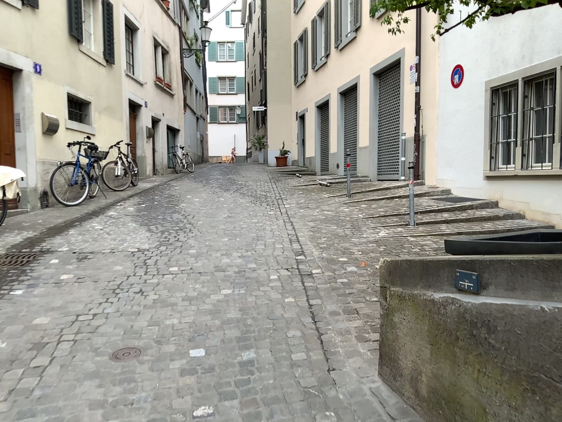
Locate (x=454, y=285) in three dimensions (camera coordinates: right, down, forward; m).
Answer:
(0.70, 0.29, 1.84)

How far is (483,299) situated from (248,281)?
2.50 meters

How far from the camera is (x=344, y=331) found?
2.94m

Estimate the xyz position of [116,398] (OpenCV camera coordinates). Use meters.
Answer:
(-0.78, 0.91, 2.29)

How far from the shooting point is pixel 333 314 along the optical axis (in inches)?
127

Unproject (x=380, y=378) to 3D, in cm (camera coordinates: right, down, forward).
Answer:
(53, 85, 238)

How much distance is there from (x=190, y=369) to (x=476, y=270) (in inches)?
61.5

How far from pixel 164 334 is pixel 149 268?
1496mm

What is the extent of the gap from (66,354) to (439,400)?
2.07 metres

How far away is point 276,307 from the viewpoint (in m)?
3.36

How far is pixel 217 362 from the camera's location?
260 centimetres

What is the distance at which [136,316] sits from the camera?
3.25 metres

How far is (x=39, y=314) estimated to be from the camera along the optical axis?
3312mm

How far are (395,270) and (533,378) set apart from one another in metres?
0.82

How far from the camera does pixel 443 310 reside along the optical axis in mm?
1948

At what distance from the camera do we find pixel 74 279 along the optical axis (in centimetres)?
405

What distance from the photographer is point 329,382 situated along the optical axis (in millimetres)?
2367
